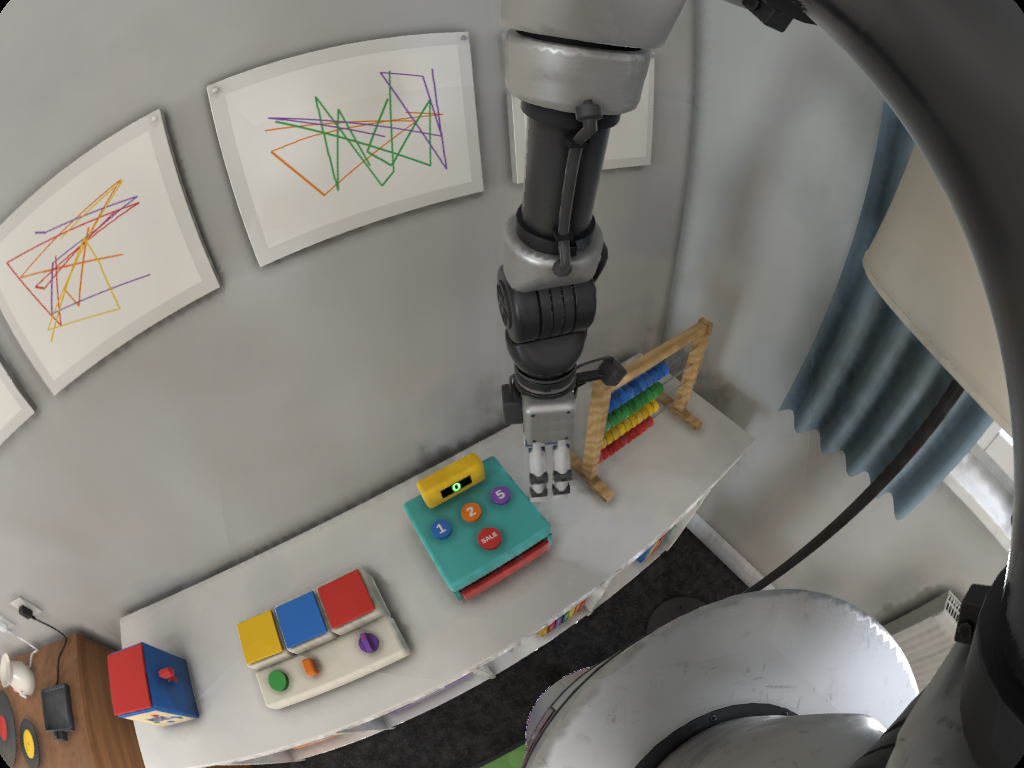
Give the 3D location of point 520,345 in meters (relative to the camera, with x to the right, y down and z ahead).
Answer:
(0.007, -0.034, 0.335)

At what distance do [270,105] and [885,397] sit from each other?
110.8 cm

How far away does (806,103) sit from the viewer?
0.434 meters

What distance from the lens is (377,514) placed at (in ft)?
2.381

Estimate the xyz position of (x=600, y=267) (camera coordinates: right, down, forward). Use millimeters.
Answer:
(73, -96, 300)

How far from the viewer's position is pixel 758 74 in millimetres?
478

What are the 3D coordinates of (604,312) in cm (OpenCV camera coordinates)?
(22.2, -17.1, 88.5)

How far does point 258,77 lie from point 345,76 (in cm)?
10.7

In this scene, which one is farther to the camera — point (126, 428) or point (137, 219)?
point (126, 428)

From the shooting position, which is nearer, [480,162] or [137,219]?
[137,219]

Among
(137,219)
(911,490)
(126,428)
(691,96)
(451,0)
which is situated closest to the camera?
(137,219)

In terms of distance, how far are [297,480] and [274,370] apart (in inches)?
9.92

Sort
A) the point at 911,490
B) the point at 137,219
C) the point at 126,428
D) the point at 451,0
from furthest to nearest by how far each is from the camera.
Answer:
1. the point at 911,490
2. the point at 126,428
3. the point at 451,0
4. the point at 137,219

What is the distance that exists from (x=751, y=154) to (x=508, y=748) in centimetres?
174.5

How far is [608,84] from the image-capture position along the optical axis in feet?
0.438

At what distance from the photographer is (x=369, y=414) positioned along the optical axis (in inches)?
25.99

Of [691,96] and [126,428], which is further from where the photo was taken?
[691,96]

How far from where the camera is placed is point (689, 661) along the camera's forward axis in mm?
189

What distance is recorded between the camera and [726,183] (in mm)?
698

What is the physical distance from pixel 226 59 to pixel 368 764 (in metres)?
1.719

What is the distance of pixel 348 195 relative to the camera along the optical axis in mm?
419

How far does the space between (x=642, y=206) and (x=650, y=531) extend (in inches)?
26.93

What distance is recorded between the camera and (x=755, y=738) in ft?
0.337
